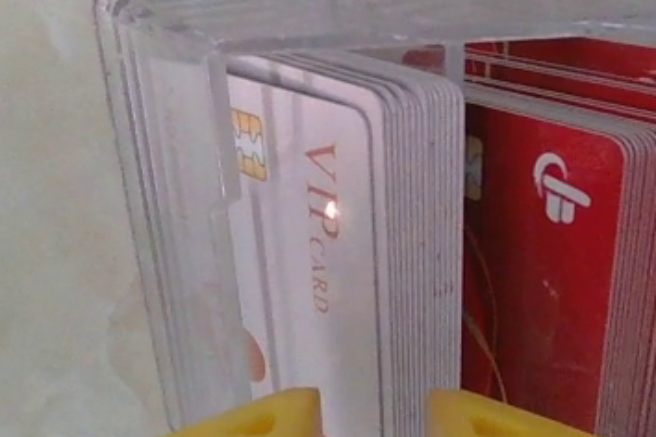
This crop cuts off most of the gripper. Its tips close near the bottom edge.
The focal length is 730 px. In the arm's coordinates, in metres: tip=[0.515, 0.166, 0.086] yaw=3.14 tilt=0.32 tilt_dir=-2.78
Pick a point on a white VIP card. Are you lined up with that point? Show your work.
White VIP card: at (308, 262)
Where the gripper would land: (330, 325)
Gap right in the image ≈ -0.003 m
Gap up in the image ≈ 0.010 m
Image right, in the arm's axes = (cos(yaw), sin(yaw)) = (cos(3.14), sin(3.14)) = (-1.000, 0.002)
Image up, in the arm's axes = (-sin(yaw), cos(yaw)) = (-0.002, -1.000)
Move = gap right * image right + gap up * image up = -0.003 * (-1.000, 0.002) + 0.010 * (-0.002, -1.000) = (0.003, -0.010) m
Target = tip + move = (0.515, 0.166) + (0.003, -0.010) = (0.518, 0.156) m
Length of the move = sqrt(0.003^2 + (-0.010)^2) = 0.010 m
Lined up (within 0.02 m)? 0.010 < 0.02, so yes
